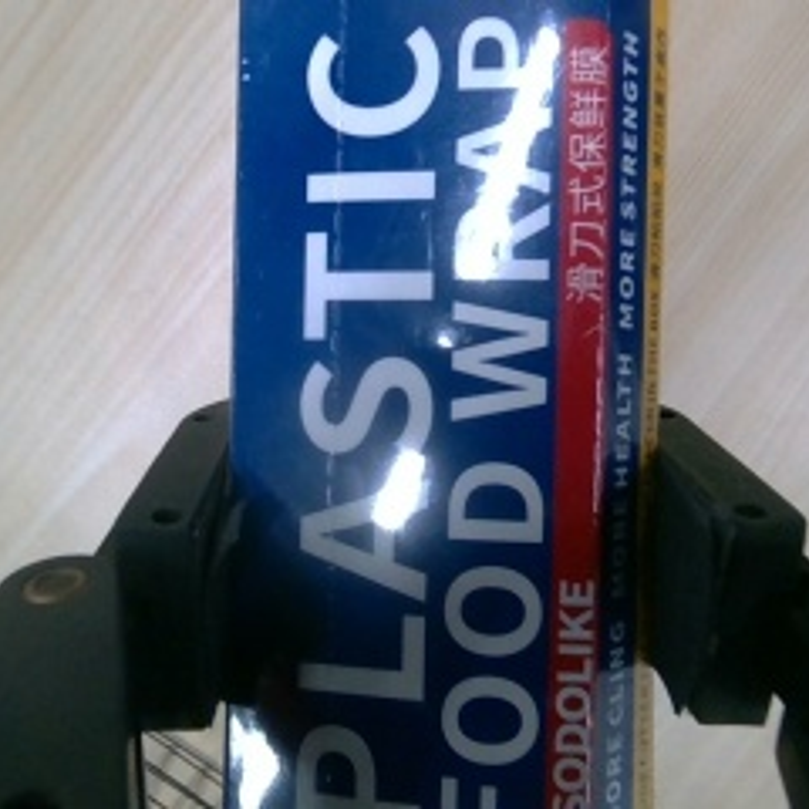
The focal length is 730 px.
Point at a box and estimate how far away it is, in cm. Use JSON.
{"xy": [453, 123], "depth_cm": 7.8}
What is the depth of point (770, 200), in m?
0.23
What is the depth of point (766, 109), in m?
0.23
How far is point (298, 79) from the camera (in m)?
0.08
